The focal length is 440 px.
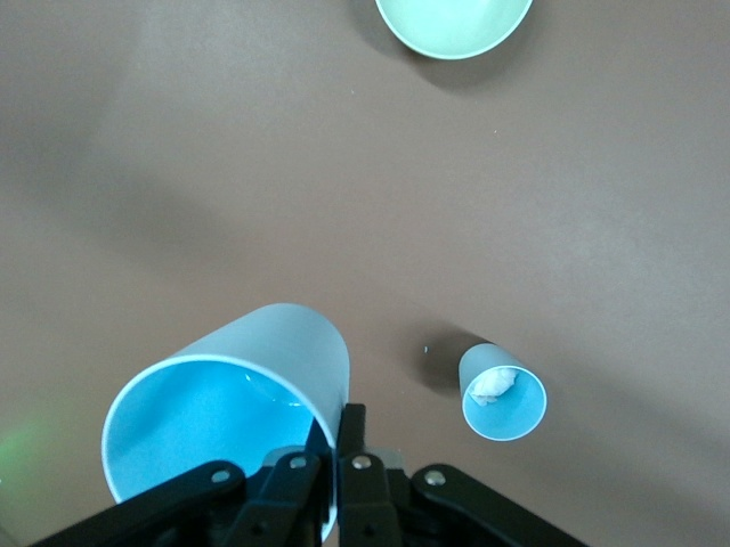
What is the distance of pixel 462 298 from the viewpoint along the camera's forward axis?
468 millimetres

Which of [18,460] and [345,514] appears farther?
[18,460]

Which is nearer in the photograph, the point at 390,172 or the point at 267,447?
the point at 267,447

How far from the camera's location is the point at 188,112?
0.435 metres

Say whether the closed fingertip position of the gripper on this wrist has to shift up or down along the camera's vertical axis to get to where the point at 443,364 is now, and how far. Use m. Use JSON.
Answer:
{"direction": "down", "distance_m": 0.032}

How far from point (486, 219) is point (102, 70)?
0.408 metres

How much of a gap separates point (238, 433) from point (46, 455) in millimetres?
503

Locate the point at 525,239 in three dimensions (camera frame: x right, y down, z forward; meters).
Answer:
(0.160, -0.039, 0.451)

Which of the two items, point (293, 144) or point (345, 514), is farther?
point (293, 144)

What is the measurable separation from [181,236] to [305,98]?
0.191 m

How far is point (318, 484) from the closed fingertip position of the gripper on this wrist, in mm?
48

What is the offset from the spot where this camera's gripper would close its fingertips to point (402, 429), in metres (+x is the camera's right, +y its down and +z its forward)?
(0.049, 0.111, 0.342)

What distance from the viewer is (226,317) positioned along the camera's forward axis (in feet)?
1.583

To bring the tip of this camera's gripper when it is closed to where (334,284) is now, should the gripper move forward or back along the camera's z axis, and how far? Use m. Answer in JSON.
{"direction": "forward", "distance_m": 0.305}

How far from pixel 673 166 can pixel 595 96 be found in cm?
10.6

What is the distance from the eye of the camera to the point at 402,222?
0.452 metres

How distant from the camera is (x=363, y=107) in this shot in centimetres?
42.8

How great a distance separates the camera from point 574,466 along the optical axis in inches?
20.05

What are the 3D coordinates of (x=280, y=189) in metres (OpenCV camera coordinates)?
(-0.090, -0.090, 0.449)

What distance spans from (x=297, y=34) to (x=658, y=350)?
0.494 m

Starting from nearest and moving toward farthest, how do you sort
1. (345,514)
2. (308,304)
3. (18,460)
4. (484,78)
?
(345,514), (484,78), (308,304), (18,460)

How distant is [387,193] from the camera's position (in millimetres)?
446

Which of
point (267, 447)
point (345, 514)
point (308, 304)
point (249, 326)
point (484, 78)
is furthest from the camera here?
point (308, 304)

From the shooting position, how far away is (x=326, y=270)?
1.531 ft

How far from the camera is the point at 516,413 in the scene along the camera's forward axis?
1.428ft

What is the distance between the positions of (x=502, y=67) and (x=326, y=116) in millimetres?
173

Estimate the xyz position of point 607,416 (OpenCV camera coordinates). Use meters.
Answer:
(0.268, 0.156, 0.493)
